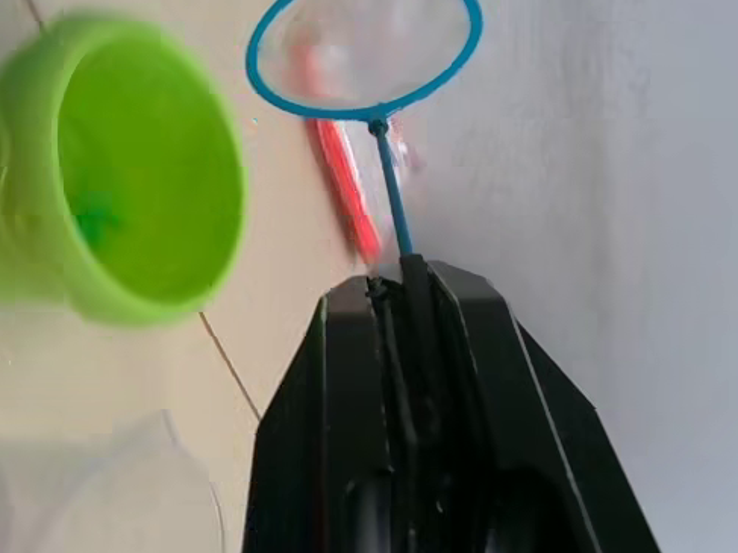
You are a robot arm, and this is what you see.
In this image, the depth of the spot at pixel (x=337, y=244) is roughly 0.574 m.
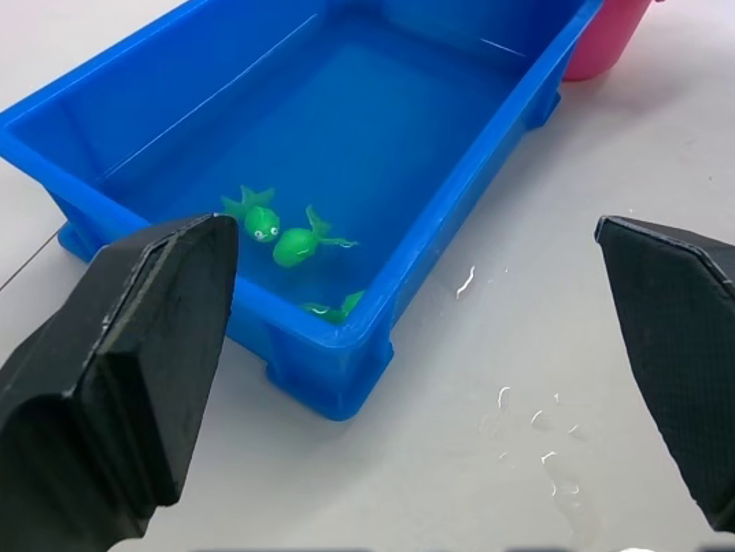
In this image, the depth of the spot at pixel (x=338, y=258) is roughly 0.234 m.
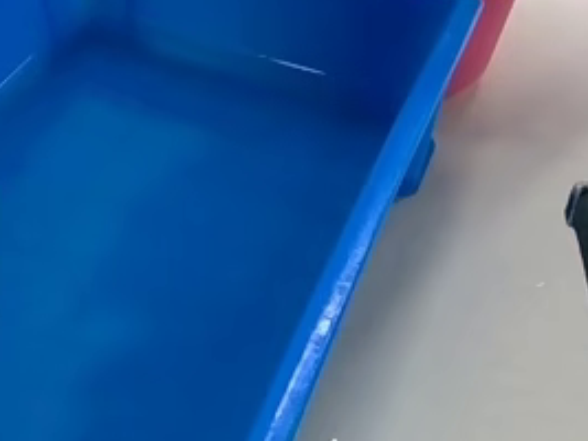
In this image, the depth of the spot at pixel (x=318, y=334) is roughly 0.173 m.
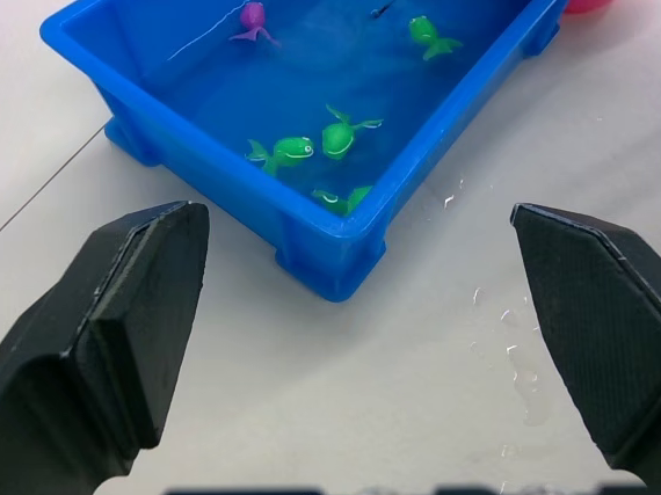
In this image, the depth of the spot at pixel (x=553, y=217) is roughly 0.084 m.
